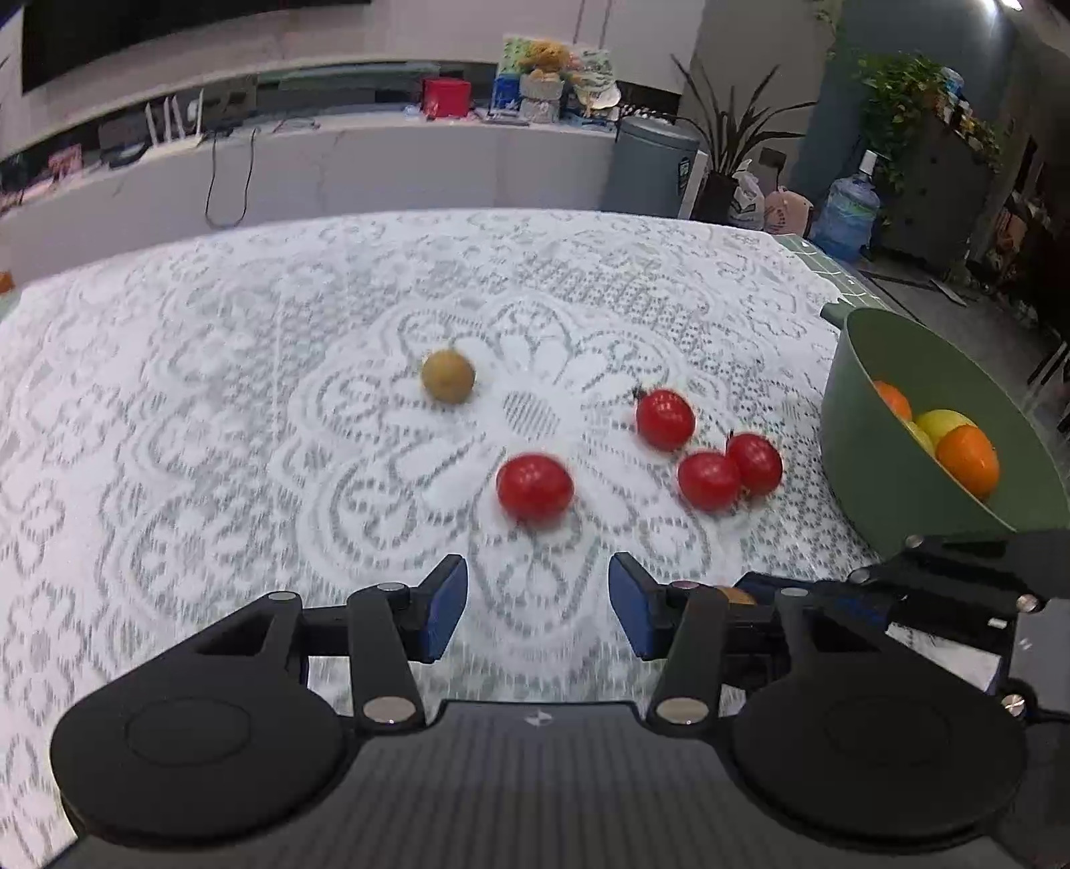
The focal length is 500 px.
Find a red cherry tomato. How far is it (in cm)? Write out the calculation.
Pixel: (533, 484)
Opposite edges: (497, 488), (573, 488)
Apparent size = 573 - 497 = 76 px
Physical size ≈ 3.2 cm
Distance = focal length * physical size / apparent size = 500 * 3.2 / 76 = 21.1 cm
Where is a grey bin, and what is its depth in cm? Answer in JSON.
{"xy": [652, 164], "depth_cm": 128.1}
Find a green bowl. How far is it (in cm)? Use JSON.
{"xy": [889, 486], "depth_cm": 19.1}
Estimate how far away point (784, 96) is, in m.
1.611
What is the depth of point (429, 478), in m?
0.222
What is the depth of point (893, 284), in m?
1.961
